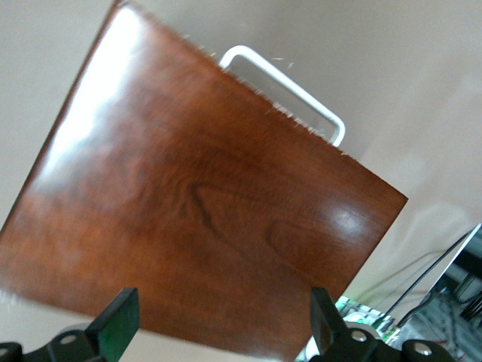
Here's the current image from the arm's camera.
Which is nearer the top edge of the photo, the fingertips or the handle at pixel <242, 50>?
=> the handle at pixel <242, 50>
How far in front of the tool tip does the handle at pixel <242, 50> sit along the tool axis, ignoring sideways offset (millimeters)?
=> 290
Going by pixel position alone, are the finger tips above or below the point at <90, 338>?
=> above
